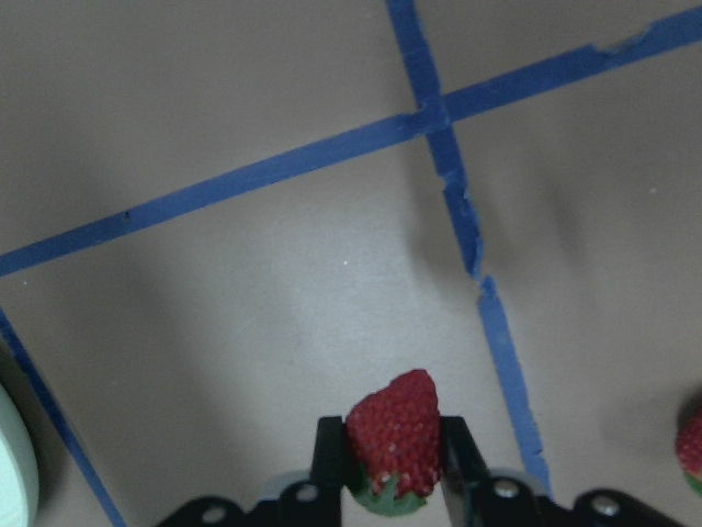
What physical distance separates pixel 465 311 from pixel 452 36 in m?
0.10

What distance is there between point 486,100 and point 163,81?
121 mm

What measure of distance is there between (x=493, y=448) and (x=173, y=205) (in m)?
0.17

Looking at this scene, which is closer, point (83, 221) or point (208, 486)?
point (83, 221)

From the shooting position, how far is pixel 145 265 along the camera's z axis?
0.23 m

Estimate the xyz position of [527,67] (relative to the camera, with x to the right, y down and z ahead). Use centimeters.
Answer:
(5.8, -6.5, 16.8)

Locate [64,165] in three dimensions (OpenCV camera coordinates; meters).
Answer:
(-0.124, -0.043, 0.219)

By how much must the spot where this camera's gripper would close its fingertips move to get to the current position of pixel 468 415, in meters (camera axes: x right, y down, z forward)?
(0.038, 0.007, 0.058)

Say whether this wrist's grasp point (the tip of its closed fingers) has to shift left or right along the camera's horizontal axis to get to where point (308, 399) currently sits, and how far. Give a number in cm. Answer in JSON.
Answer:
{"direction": "left", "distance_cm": 3.2}

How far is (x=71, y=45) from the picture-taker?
0.654ft

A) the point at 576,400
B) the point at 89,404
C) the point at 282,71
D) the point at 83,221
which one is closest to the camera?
the point at 282,71

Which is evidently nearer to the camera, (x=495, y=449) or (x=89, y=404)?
(x=495, y=449)

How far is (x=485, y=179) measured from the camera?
0.601ft

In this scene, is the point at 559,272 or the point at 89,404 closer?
the point at 559,272

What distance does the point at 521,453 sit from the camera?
8.63 inches

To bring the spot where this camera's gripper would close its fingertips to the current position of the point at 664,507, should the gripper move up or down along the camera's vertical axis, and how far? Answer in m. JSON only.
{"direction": "down", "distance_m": 0.045}

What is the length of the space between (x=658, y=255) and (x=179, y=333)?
0.20m

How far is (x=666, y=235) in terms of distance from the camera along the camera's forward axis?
0.18 metres

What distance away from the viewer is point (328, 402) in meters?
0.23

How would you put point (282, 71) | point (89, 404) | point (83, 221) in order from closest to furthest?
point (282, 71)
point (83, 221)
point (89, 404)

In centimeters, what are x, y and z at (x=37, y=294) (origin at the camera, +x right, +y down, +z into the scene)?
(-15.3, 1.4, 24.7)

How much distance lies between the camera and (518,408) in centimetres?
21.2

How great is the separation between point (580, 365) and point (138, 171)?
0.20 m

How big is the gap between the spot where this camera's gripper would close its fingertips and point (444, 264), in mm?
73

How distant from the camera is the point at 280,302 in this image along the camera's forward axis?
8.61 inches

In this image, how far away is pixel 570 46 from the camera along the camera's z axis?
164mm

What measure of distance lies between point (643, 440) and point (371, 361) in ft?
0.38
